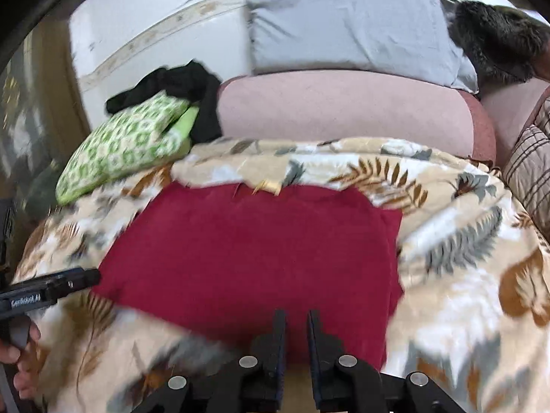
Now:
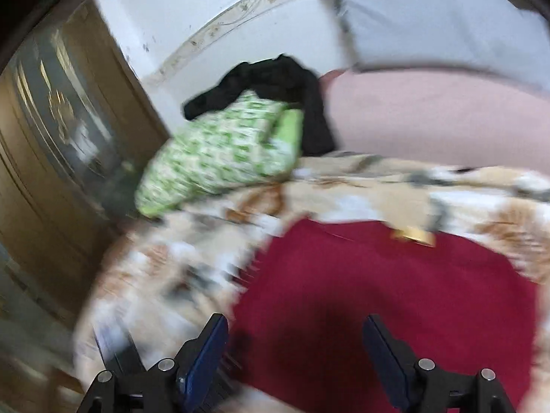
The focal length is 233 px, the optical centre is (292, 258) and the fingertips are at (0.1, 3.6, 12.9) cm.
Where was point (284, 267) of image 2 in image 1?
[155, 220]
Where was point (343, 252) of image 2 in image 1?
[203, 203]
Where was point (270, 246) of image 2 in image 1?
[146, 207]
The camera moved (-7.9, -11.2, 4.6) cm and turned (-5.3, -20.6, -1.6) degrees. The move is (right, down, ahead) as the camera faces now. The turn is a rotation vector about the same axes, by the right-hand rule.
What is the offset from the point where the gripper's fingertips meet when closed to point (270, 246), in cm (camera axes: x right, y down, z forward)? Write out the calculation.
In image 1: (146, 207)
Lens distortion: too large to triangulate
Depth by eye ≈ 36.8 cm
Right of the camera = (x - centre x) × depth / focal length = (270 - 292) × 36.8 / 233 = -3.5 cm
Down from the camera = (y - centre y) × depth / focal length = (246 - 258) × 36.8 / 233 = -1.9 cm
Offset = (right, down, depth) - fingertips = (-3.5, -1.9, 36.8) - (0.1, 3.6, 12.9) = (-3.6, -5.5, 23.9) cm
Between the fingers? no
